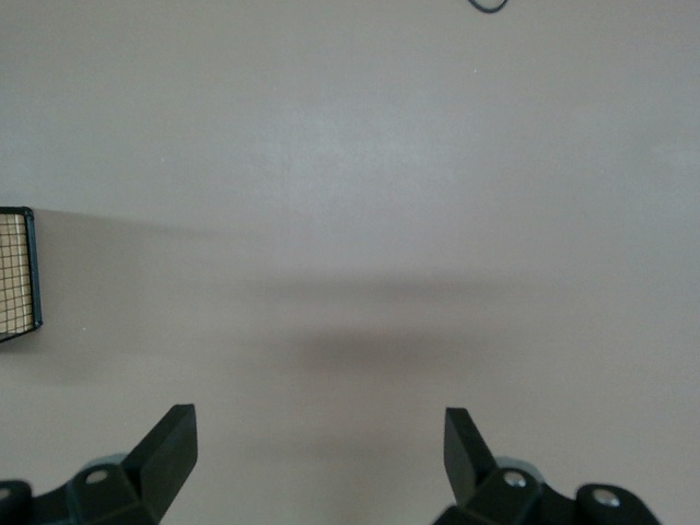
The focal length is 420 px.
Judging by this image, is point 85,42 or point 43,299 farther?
point 43,299

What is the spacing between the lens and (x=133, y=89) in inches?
20.22

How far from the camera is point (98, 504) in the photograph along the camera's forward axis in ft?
0.32

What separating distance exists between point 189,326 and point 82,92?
0.32 m

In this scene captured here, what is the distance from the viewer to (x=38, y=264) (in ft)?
1.77

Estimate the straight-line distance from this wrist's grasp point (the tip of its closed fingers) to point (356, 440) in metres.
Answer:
0.44

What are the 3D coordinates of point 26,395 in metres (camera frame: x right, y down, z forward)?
(-0.437, 0.176, 0.561)

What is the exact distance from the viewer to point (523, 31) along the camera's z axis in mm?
500

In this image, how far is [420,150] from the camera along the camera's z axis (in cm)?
51.8

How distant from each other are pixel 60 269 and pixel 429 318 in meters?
0.48

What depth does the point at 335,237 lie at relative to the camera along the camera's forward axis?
0.53 meters

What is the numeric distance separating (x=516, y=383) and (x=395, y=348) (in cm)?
16.7

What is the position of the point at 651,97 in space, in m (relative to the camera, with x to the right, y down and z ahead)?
(0.361, -0.201, 0.507)

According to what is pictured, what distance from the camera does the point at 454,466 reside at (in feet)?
0.43

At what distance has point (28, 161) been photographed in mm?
525

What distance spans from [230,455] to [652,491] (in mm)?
572

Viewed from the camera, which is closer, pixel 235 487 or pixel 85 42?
pixel 85 42

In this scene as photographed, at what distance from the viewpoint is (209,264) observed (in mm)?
538

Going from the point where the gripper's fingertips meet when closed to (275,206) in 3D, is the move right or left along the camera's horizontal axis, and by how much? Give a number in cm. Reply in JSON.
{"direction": "left", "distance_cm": 8.6}

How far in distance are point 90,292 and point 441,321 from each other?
455 mm

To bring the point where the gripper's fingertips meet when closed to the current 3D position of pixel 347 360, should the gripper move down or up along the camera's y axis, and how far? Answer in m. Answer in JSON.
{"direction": "down", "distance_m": 0.065}

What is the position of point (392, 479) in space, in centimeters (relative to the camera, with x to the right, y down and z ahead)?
(5.3, 29.1, 56.9)

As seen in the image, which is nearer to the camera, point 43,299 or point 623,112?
point 623,112

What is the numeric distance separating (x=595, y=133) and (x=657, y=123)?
0.08 metres

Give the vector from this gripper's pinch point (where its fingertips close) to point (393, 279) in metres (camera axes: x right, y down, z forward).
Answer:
(0.062, -0.040, 0.373)
